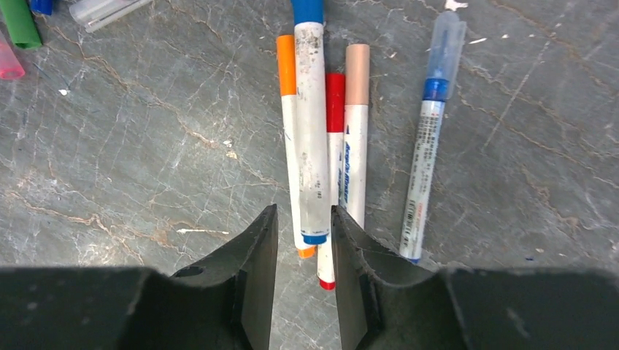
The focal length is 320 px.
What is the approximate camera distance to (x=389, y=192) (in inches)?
7.13

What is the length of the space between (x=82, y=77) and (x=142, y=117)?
0.043m

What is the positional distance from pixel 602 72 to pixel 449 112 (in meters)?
0.075

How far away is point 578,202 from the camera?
17.1 cm

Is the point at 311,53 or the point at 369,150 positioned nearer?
the point at 311,53

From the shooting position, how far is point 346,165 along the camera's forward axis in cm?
17.2

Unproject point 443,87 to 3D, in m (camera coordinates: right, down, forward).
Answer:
(0.068, -0.044, 0.158)

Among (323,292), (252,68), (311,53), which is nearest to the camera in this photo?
(311,53)

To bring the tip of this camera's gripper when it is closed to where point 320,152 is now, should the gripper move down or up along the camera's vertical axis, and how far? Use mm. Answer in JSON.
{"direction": "up", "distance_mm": 29}

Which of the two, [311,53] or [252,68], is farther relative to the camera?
[252,68]

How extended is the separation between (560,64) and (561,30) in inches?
0.65

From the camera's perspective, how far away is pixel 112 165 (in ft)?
0.643

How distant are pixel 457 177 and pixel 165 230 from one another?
17.9 cm

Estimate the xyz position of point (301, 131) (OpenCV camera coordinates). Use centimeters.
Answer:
(-0.3, -2.3, 16.5)

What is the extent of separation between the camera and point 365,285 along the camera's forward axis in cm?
6.3

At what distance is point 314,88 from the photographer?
6.22 inches

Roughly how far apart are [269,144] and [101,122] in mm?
105

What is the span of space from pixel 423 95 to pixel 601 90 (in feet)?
0.294

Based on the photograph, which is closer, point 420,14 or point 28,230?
point 420,14

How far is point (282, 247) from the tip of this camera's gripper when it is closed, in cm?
5.4

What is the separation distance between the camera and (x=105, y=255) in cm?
20.9

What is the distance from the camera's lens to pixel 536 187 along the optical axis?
172 millimetres

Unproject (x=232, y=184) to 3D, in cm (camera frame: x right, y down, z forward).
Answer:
(-4.5, 0.5, 19.0)

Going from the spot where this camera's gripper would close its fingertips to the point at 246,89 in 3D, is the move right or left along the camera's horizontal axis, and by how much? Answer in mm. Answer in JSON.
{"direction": "left", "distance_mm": 33}

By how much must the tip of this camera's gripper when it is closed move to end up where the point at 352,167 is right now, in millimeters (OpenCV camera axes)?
(25, -21, 21)

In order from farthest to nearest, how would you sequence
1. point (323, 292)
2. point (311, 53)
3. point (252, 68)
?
point (323, 292)
point (252, 68)
point (311, 53)

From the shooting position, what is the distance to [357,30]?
166mm
